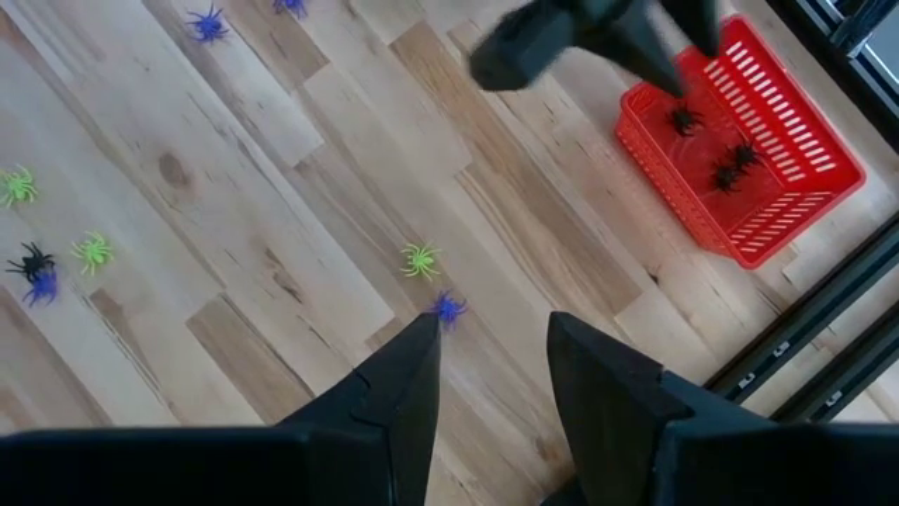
Query: Could you tell me the side and height adjustment to line the gripper up with the purple spider near (207, 26) (centimetres)?
Result: left 21.7cm; up 10.0cm
Query: Q: lateral offset of the green spider near (94, 252) from the end effector's fingertips. Measure in centimetres.
Result: left 29.8cm
Query: Still short of the small black spider trinket near (684, 118) after the jaws advance 60cm straight ahead?
Result: no
